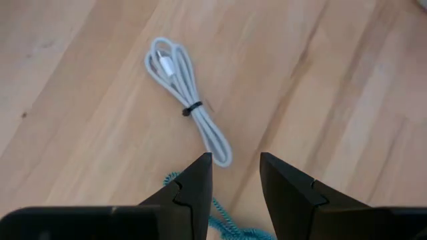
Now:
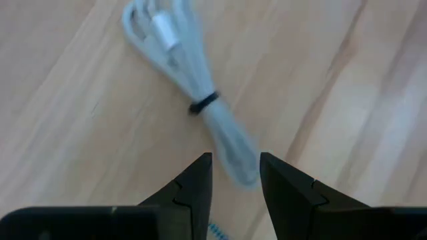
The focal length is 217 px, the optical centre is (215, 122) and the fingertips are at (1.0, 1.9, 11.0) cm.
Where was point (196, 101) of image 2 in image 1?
[186, 107]
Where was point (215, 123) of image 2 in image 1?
[199, 122]
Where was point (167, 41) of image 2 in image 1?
[167, 73]
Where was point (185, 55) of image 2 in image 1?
[178, 80]
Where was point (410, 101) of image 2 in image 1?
[370, 96]
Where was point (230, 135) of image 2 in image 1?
[209, 130]
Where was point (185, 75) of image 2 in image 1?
[179, 92]
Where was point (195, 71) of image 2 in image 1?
[185, 89]
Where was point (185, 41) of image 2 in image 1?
[177, 72]
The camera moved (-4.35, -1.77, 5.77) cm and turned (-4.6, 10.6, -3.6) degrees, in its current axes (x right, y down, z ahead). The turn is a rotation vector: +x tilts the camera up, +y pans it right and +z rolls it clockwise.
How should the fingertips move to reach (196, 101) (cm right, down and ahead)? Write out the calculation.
In image 1: (186, 107)
Lens distortion: small
With the camera's turn undone = (186, 107) rotated by (4.6, -10.6, 3.6) degrees = (145, 85)
Parallax in x = 145 - 196 = -51 px
Pixels from centre = 145 - 215 = -70 px
Depth = (focal length · move right - pixels from centre · move ahead) / parallax = (217 · (-4.35) - (-70) · 5.77) / (-51) = (-943.95 - (-403.9)) / (-51) = -540.05 / (-51) = 10.6 cm
Right of the camera = (x - centre x) · depth / focal length = (196 - 215) · 10.6 / 217 = -0.9 cm
Down from the camera = (y - centre y) · depth / focal length = (101 - 122) · 10.6 / 217 = -1.0 cm
Offset = (right, down, depth) - fingertips = (-0.9, -1.0, 10.6) - (1.0, 1.9, 11.0) = (-1.9, -2.9, -0.4) cm
Between the fingers? no
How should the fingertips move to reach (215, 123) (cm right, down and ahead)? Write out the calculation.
In image 1: (199, 122)
Lens distortion: small
With the camera's turn undone = (199, 122) rotated by (4.6, -10.6, 3.6) degrees = (158, 102)
Parallax in x = 158 - 215 = -57 px
Pixels from centre = 158 - 215 = -57 px
Depth = (focal length · move right - pixels from centre · move ahead) / parallax = (217 · (-4.35) - (-57) · 5.77) / (-57) = (-943.95 - (-328.89)) / (-57) = -615.06 / (-57) = 10.8 cm
Right of the camera = (x - centre x) · depth / focal length = (215 - 215) · 10.8 / 217 = 0.0 cm
Down from the camera = (y - centre y) · depth / focal length = (123 - 122) · 10.8 / 217 = 0.0 cm
Offset = (right, down, depth) - fingertips = (0.0, 0.0, 10.8) - (1.0, 1.9, 11.0) = (-1.0, -1.9, -0.2) cm
Between the fingers? maybe
